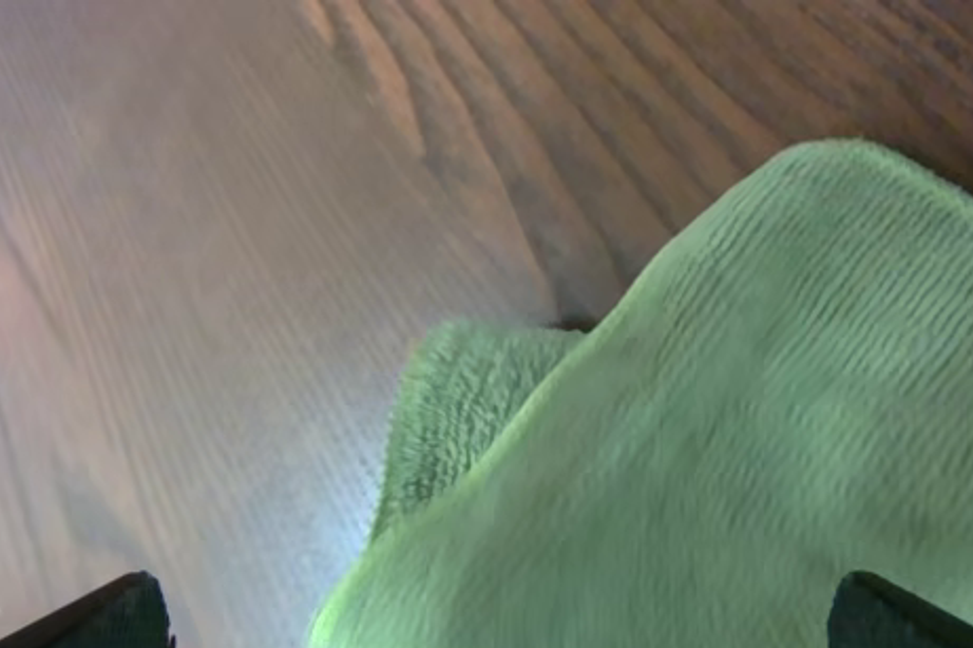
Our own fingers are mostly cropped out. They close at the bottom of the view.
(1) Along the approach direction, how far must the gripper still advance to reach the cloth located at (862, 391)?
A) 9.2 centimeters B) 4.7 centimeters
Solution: B) 4.7 centimeters
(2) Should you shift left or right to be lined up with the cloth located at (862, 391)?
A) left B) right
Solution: B) right
